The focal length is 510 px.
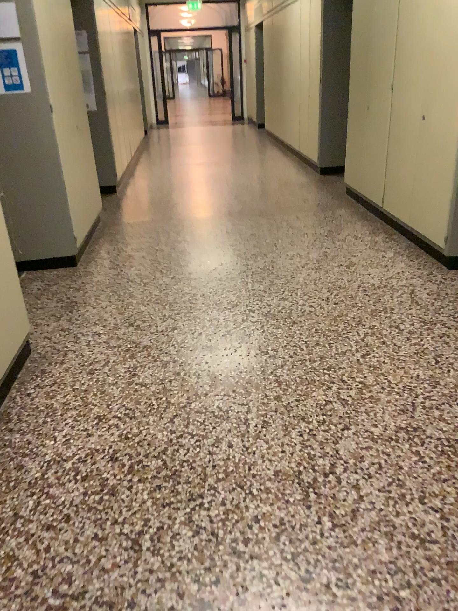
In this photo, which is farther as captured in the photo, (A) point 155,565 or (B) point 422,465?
(B) point 422,465

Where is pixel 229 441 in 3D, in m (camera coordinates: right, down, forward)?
(0.00, 0.57, 2.03)

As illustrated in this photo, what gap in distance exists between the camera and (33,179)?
359cm

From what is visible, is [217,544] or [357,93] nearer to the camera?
[217,544]

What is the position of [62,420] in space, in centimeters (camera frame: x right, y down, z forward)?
(-72, 53, 220)

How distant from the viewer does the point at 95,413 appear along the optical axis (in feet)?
7.35

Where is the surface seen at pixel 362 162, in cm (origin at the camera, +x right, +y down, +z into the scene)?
(130, -132, 491)

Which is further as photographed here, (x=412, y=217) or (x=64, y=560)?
(x=412, y=217)

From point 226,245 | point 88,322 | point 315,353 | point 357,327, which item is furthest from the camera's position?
point 226,245

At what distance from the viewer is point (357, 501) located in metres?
1.72

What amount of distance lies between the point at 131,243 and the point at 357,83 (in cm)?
270

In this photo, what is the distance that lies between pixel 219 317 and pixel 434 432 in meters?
1.41

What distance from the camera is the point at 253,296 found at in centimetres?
331

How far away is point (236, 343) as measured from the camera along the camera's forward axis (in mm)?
2746

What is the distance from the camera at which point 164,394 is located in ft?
7.73

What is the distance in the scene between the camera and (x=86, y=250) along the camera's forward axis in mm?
4305

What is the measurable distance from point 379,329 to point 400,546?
1412mm

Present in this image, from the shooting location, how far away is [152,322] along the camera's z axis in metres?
3.02

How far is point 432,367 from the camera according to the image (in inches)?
95.7

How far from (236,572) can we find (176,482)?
1.39 ft

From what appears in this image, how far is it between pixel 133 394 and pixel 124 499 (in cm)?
65

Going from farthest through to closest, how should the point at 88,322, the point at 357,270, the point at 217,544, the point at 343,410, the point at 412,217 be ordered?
1. the point at 412,217
2. the point at 357,270
3. the point at 88,322
4. the point at 343,410
5. the point at 217,544

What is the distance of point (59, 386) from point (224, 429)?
2.84 feet
